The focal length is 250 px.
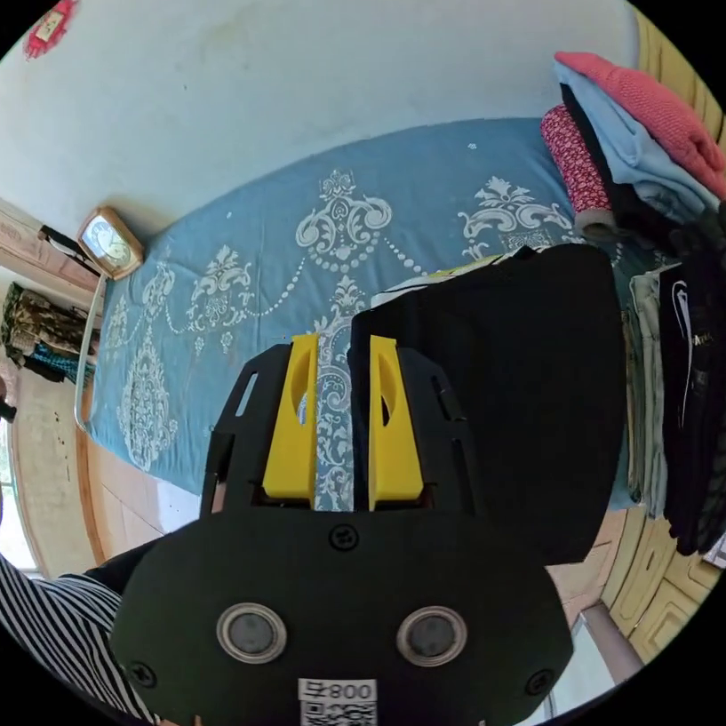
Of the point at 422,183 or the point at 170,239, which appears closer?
the point at 422,183

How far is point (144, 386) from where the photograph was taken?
65.7 centimetres

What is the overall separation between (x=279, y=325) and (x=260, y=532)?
52.0 cm

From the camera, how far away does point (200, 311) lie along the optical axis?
0.624 metres

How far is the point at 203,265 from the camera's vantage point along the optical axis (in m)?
0.659

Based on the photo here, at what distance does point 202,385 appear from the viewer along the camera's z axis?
0.574 meters

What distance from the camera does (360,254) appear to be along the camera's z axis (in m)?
0.497

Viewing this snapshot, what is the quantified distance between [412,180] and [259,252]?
1.432ft

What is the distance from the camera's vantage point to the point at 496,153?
44.3 cm

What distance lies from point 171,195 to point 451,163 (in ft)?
3.307

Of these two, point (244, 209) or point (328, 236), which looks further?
point (244, 209)

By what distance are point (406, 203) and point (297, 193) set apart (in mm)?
329

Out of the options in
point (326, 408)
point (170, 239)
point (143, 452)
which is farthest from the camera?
point (170, 239)

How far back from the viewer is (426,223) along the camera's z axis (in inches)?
18.40

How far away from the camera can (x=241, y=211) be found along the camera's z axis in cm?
65.0

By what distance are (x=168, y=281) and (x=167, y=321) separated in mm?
177

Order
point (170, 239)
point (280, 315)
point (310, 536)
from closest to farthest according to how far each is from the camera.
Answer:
point (310, 536) → point (280, 315) → point (170, 239)

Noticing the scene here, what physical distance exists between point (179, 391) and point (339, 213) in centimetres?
65.8

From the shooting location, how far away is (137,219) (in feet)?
2.316

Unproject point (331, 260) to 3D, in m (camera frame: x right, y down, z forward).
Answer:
(-0.067, -0.225, 0.514)

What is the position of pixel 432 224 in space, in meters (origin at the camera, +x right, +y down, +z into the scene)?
(0.150, -0.289, 0.464)

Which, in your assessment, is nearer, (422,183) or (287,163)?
(422,183)

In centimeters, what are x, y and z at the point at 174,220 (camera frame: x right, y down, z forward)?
(-82.9, -62.0, 78.6)
